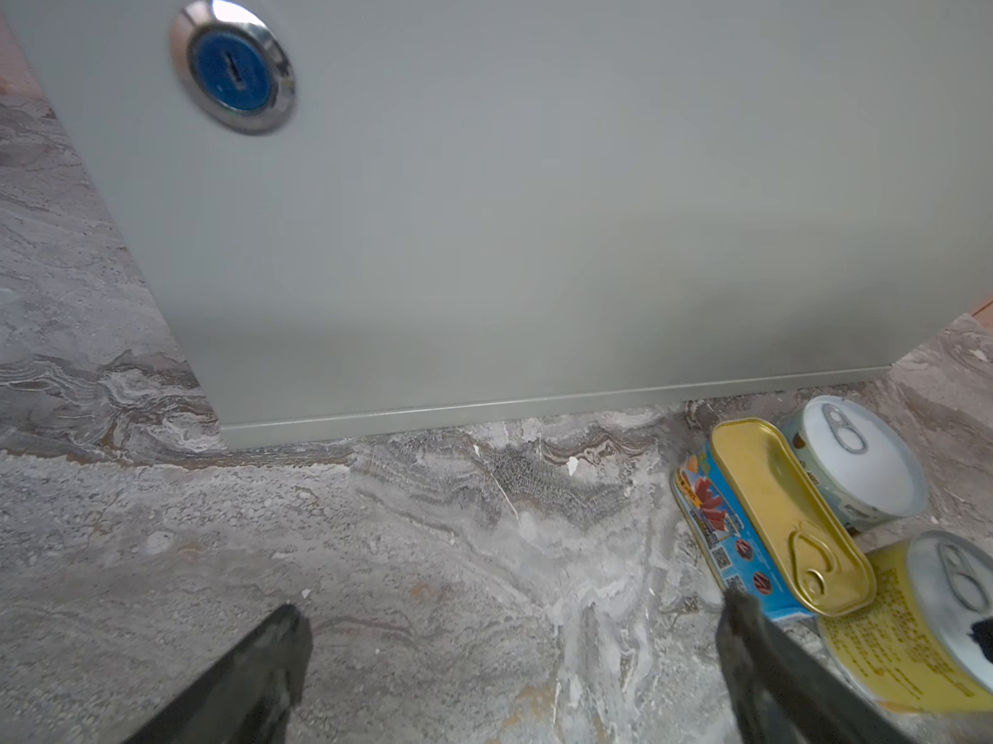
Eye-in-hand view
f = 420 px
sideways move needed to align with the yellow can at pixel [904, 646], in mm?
186 to the right
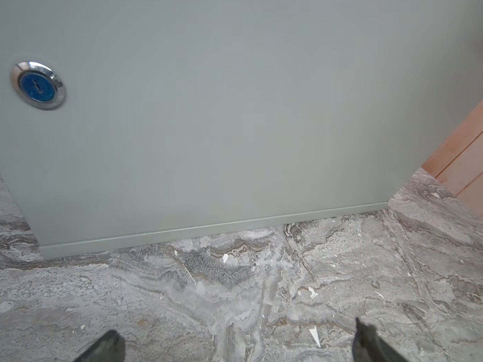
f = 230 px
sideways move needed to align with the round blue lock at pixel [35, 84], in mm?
119 to the left
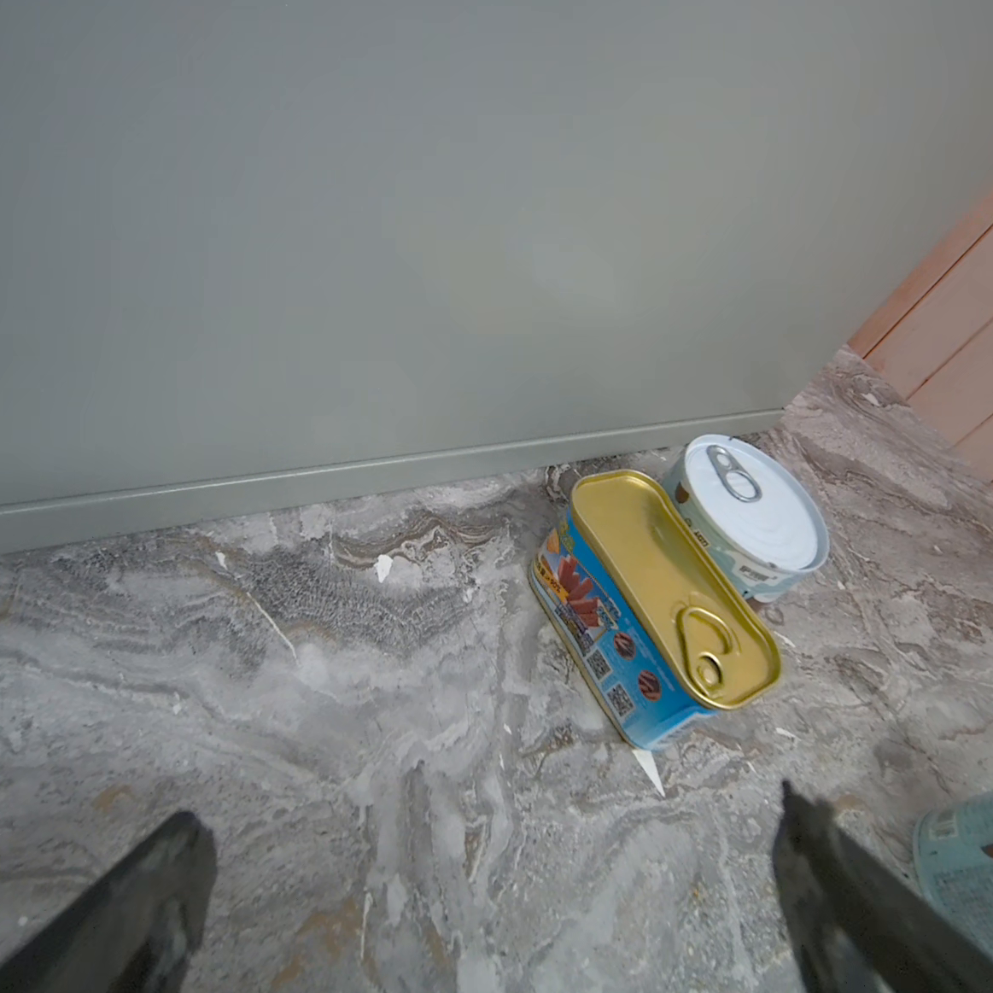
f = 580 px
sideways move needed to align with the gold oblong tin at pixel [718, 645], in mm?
90 to the right
